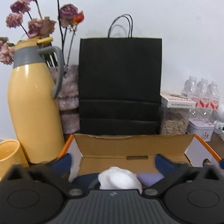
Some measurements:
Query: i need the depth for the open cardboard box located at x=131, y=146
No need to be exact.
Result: 0.31 meters
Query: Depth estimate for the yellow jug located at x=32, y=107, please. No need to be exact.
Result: 0.25 meters
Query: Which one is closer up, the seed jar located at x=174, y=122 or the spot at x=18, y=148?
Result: the spot at x=18, y=148
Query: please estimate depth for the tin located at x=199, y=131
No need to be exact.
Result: 0.37 meters
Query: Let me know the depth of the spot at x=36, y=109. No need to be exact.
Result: 0.25 meters
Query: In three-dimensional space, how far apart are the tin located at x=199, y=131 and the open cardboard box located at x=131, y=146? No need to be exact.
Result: 0.27 meters
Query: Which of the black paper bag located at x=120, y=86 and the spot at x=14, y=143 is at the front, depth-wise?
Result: the spot at x=14, y=143
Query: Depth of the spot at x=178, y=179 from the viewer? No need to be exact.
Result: 0.07 meters
